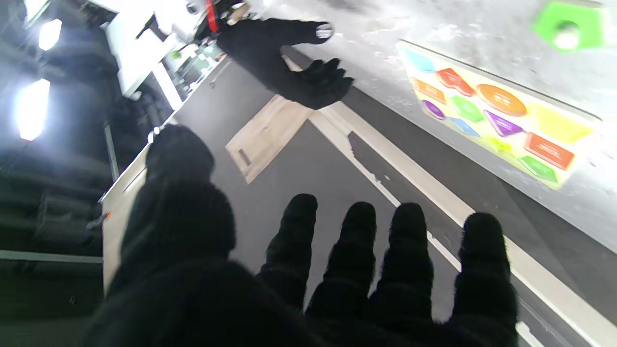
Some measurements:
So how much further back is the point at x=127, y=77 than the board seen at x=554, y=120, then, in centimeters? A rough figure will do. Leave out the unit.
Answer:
307
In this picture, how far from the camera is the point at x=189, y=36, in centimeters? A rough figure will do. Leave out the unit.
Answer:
29
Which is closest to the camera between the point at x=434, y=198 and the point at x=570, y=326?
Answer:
point at x=570, y=326
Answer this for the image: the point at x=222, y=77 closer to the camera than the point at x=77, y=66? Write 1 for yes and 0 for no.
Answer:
1
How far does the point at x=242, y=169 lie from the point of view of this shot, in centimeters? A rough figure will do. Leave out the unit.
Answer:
85
